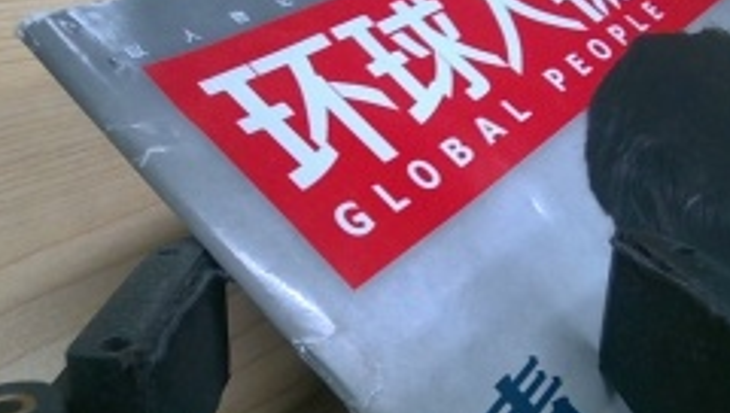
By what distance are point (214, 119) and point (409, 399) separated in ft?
0.15

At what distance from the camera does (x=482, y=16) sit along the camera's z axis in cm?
13.9

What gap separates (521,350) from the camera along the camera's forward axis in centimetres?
9.3

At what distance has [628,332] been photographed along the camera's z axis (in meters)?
0.09

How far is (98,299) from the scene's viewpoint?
144 mm

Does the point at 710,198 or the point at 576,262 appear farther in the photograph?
the point at 710,198

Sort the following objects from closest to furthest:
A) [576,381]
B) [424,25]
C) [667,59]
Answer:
[576,381], [424,25], [667,59]

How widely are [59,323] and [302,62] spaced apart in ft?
0.27

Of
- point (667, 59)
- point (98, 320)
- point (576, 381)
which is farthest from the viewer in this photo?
point (667, 59)

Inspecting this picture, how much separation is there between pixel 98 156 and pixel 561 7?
0.385 feet

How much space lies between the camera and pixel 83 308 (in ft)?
0.47

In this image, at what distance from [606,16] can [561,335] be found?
9.8 cm

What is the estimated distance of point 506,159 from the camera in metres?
0.11

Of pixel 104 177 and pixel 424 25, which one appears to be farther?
pixel 104 177

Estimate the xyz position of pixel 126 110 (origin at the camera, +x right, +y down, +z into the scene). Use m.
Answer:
(-0.032, -0.013, 0.088)

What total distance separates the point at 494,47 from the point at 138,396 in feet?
0.32

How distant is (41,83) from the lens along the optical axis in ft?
0.56

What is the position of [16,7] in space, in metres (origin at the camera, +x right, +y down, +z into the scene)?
(-0.097, -0.055, 0.183)

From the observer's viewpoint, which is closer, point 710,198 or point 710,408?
point 710,408

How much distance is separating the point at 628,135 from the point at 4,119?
14.5cm

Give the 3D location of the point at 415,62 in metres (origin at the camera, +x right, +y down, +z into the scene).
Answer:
(0.009, -0.026, 0.119)

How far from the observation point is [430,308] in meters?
0.09

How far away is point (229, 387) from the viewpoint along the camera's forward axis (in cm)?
14.2
